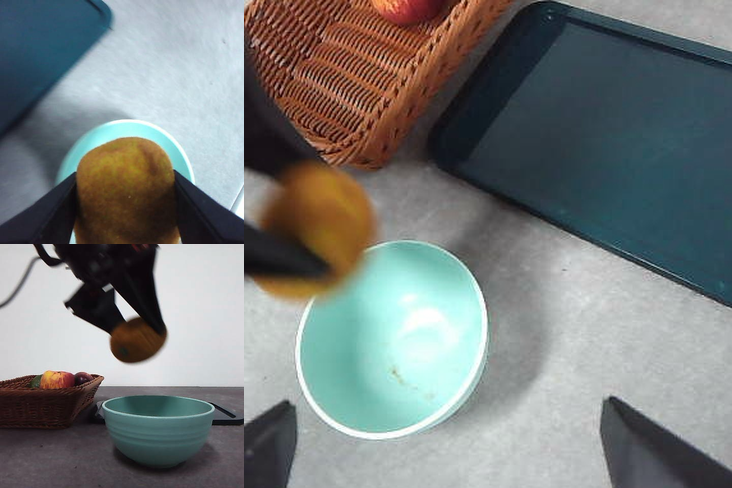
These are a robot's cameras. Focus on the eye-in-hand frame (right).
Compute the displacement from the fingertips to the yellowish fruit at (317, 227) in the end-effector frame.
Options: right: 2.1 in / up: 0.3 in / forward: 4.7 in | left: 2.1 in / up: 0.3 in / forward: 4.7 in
left: 2.1 in / up: 0.3 in / forward: 4.7 in

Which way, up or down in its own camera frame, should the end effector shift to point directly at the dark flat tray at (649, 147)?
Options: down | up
up

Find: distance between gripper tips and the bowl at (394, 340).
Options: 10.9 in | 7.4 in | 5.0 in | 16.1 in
10.9 in

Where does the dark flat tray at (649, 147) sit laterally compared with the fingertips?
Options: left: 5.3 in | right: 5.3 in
right: 5.3 in

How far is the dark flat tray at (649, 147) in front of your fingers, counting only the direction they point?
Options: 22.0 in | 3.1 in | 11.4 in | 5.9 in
11.4 in

